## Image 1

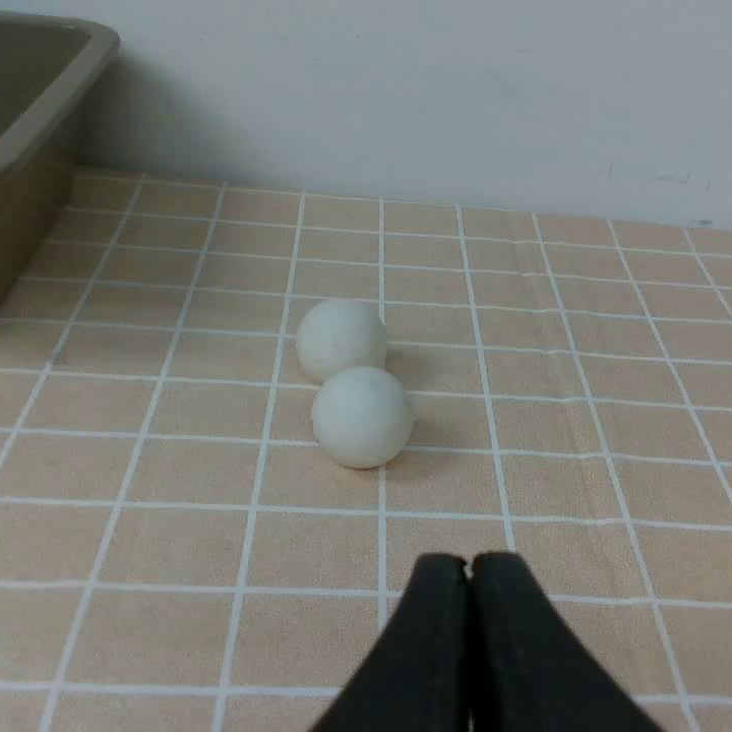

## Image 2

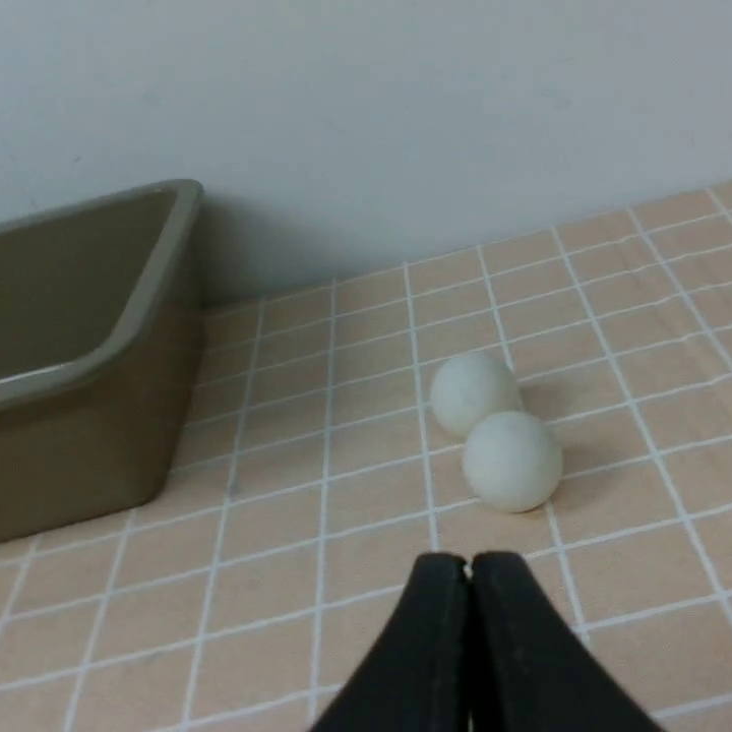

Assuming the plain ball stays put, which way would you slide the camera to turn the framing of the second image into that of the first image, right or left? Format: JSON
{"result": "right"}
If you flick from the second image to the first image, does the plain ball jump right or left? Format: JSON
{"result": "left"}
